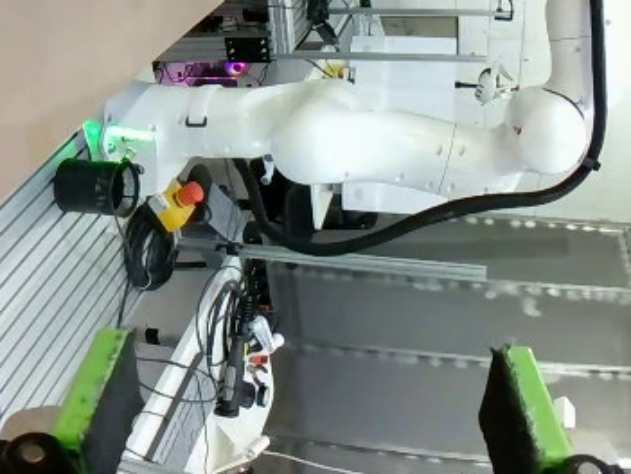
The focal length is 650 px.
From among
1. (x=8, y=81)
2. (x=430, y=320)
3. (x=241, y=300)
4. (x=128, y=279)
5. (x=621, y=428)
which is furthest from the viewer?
(x=430, y=320)

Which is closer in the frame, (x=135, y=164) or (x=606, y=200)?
(x=135, y=164)

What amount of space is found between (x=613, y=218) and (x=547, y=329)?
919 mm

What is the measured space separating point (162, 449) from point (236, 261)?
418mm

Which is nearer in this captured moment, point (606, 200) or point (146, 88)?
point (146, 88)

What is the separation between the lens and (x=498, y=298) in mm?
3554

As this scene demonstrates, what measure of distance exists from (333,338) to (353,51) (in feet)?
5.794

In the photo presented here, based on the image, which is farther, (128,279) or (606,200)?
(606,200)

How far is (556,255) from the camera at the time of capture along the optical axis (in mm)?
3759

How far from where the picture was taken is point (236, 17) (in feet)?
7.804

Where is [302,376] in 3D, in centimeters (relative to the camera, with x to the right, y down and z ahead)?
(-5.8, 71.0, 327.3)

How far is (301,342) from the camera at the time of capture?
11.204 feet

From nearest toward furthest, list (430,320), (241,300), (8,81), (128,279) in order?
(8,81) < (128,279) < (241,300) < (430,320)

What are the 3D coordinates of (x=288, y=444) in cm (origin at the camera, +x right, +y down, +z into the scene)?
(-11.8, 99.0, 300.4)

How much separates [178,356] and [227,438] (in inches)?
12.42

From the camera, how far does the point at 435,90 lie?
2041mm

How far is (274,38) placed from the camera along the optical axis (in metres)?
1.912

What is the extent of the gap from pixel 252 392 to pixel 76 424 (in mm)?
1371

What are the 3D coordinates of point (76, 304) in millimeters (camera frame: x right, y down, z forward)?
(-368, 108, 961)

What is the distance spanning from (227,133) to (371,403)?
2437 millimetres

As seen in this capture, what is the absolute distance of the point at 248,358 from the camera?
1.423 meters

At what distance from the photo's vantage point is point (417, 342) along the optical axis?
338.9 centimetres

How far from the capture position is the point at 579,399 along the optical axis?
3.118 m
